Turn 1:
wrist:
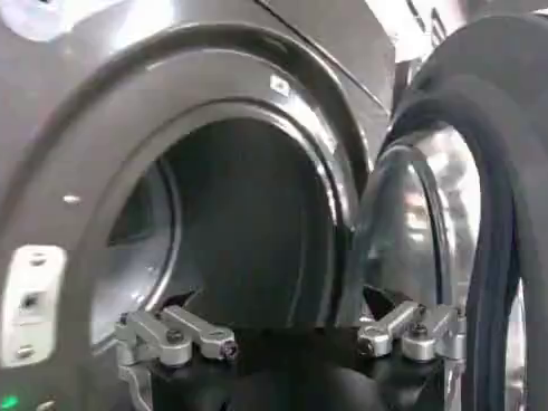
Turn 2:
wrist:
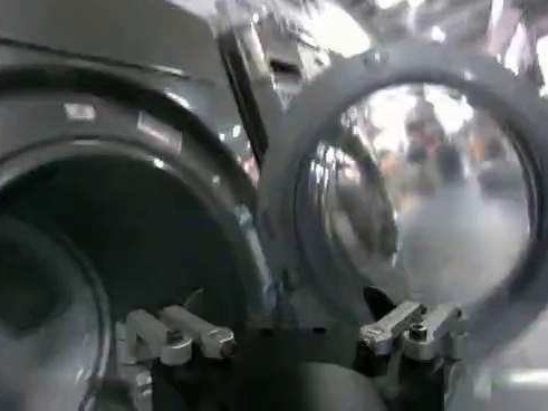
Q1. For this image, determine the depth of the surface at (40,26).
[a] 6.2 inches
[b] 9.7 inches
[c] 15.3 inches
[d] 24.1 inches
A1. [c] 15.3 inches

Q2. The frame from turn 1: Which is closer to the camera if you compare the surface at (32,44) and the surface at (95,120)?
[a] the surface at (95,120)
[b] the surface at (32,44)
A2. [b] the surface at (32,44)

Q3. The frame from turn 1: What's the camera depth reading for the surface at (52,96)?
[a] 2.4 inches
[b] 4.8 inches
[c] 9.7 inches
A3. [c] 9.7 inches

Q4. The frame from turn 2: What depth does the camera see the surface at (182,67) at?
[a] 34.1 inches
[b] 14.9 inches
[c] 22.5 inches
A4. [c] 22.5 inches

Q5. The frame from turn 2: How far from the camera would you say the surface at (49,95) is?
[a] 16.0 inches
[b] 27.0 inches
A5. [a] 16.0 inches

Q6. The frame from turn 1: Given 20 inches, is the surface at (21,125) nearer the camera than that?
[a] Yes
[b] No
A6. [a] Yes

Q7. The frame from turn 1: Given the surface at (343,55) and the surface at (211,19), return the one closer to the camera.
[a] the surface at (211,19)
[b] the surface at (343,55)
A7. [a] the surface at (211,19)

